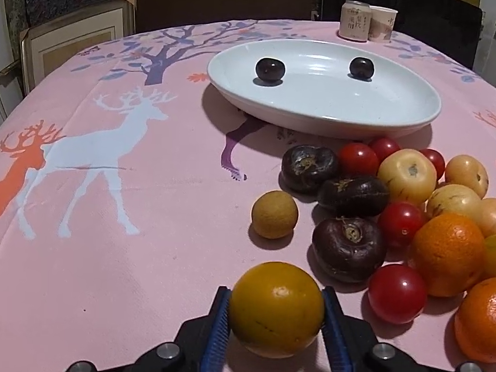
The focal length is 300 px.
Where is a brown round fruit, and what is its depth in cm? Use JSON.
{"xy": [465, 171], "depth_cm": 19.2}
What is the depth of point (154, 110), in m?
0.279
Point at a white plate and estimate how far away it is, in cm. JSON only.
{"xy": [317, 97], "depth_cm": 29.8}
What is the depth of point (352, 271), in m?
0.147
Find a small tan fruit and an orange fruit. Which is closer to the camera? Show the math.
Small tan fruit: at (274, 212), depth: about 16.5 cm
Orange fruit: at (449, 247), depth: about 12.8 cm
Compare the depths: 12.8 < 16.5
Answer: orange fruit
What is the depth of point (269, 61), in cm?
29.6
